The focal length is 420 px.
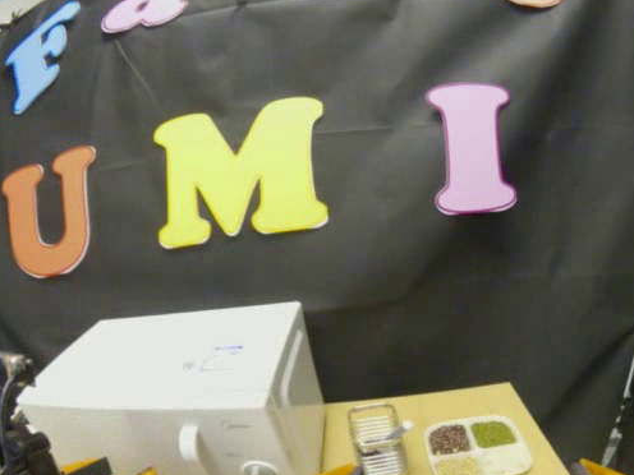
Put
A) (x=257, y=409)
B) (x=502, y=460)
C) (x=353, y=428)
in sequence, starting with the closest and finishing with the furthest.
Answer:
(x=257, y=409) → (x=502, y=460) → (x=353, y=428)

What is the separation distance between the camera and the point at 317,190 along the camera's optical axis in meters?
0.836

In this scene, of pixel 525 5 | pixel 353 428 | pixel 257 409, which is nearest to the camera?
pixel 257 409

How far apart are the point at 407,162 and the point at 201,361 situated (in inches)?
22.19

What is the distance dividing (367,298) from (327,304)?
0.085 m

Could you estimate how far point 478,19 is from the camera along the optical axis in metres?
0.762

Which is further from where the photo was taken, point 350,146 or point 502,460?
point 350,146

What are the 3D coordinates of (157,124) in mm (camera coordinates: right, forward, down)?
(-369, 837, -290)

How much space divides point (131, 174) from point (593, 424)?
1386mm

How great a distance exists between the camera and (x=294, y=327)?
24.45 inches

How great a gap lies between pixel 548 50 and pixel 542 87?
11.4 cm

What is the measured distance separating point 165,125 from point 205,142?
112 mm

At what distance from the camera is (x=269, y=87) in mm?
833

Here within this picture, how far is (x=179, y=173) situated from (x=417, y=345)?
0.674m

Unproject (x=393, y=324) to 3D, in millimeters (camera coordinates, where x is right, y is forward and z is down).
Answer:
(159, 843, 211)

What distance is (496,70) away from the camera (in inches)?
29.81

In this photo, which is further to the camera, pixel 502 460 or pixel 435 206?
pixel 435 206

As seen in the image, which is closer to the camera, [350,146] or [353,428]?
[353,428]

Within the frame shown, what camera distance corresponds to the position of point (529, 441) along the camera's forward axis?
0.502m

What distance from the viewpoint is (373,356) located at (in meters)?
0.857

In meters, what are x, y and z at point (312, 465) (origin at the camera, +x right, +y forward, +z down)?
(-0.029, 0.503, 0.357)

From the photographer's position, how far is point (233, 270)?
2.830ft

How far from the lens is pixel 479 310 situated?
820mm
